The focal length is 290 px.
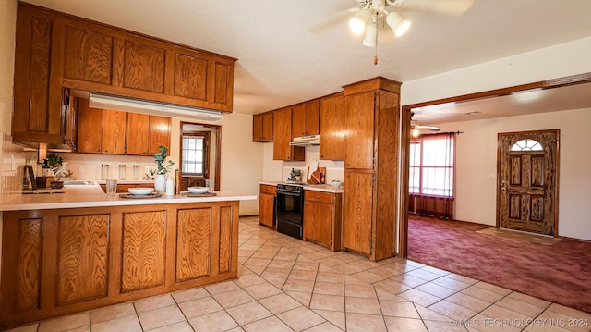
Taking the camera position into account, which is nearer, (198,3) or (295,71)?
(198,3)

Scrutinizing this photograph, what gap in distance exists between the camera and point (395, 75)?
3750 mm

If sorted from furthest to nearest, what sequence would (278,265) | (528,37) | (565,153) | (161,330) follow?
(565,153) > (278,265) > (528,37) > (161,330)

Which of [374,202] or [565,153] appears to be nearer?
[374,202]

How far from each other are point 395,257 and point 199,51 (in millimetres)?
3593

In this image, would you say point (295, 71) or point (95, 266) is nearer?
point (95, 266)

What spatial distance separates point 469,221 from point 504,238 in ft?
4.92

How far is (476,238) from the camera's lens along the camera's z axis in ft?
17.5

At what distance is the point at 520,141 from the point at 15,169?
315 inches

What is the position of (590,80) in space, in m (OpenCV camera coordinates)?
(2.58, -0.74, 2.54)

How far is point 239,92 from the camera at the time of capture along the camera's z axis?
4832mm

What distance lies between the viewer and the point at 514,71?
299 cm

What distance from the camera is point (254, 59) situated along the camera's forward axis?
3.33 m

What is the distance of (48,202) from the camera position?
2121 millimetres

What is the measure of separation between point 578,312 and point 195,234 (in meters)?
3.55

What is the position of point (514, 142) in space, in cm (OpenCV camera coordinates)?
(468, -49, 620)

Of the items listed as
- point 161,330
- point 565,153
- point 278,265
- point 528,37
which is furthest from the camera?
point 565,153

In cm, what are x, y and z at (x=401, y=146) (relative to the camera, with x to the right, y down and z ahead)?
(147, -27, 405)

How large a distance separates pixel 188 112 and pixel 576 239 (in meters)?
6.93

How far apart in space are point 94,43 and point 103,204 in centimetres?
142

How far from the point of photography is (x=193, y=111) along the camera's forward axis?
3068mm

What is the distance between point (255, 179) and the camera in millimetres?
6918

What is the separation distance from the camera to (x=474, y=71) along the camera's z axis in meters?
3.31
